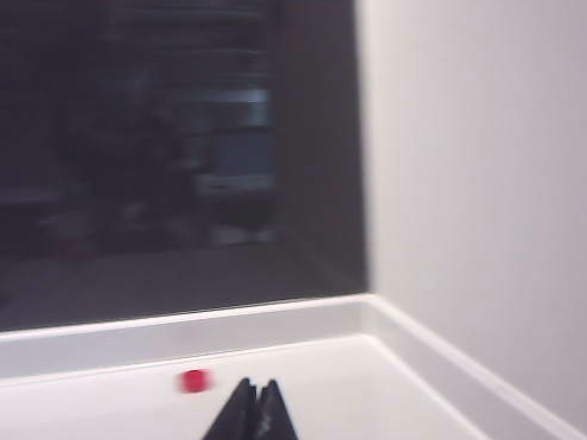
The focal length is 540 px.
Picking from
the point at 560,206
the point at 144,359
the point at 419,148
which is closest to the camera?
the point at 560,206

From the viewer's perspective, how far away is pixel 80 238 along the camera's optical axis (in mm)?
635

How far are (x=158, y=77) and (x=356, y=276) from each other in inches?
14.02

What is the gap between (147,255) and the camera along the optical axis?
656 millimetres

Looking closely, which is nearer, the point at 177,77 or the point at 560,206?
the point at 560,206

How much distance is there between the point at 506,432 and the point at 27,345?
0.51 meters

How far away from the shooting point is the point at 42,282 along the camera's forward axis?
632 millimetres

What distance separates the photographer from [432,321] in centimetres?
58.6

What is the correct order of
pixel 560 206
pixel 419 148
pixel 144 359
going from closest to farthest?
pixel 560 206, pixel 419 148, pixel 144 359

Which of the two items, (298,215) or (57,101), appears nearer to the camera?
(57,101)

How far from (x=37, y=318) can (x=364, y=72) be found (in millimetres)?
491

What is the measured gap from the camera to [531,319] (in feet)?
1.41

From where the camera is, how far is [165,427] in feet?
1.71

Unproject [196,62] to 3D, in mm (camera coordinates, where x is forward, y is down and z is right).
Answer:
(640, -188, -116)

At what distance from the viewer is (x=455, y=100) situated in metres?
0.50

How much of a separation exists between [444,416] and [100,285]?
1.333 ft

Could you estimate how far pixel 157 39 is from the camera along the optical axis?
24.66 inches

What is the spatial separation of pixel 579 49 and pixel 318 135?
1.218ft

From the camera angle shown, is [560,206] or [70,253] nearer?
[560,206]

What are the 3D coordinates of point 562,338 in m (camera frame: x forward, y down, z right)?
(0.398, 0.087, 0.199)

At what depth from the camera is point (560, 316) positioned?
0.40m

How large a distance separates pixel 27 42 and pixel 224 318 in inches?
15.17

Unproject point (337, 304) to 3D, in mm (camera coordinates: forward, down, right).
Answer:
(707, 109, 57)
